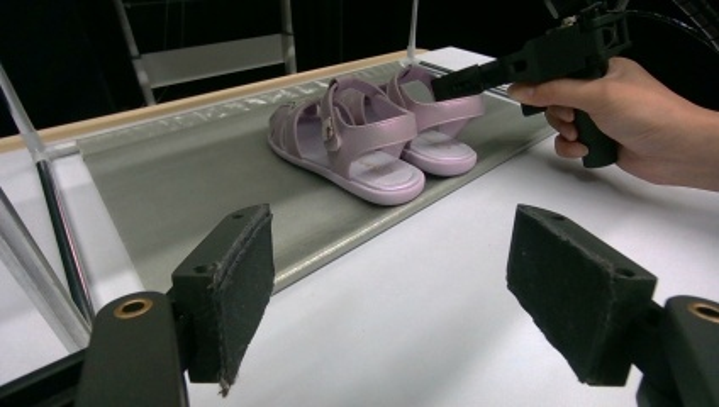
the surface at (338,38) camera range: 188 centimetres
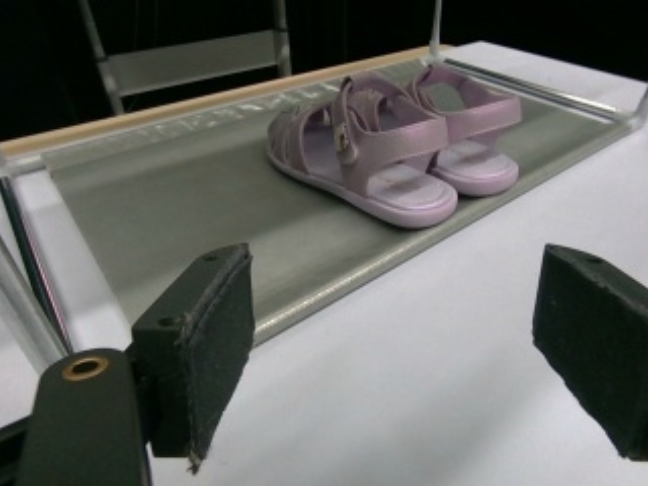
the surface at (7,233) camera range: 29 centimetres
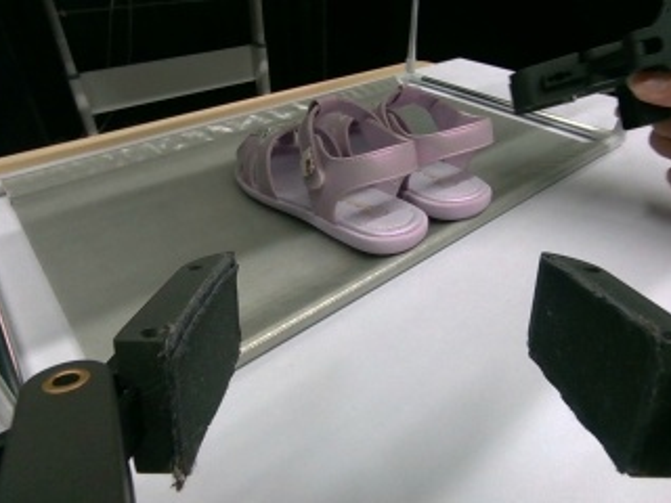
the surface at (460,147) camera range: 28 centimetres
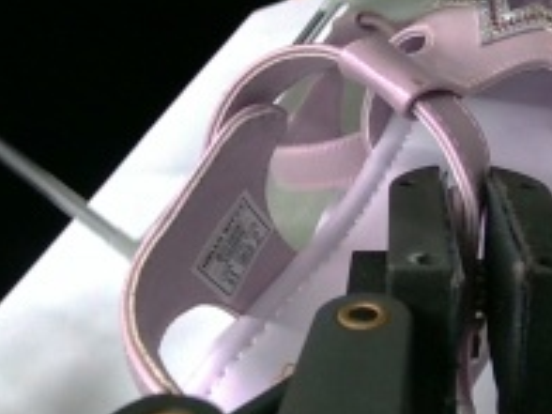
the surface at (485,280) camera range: 9 centimetres
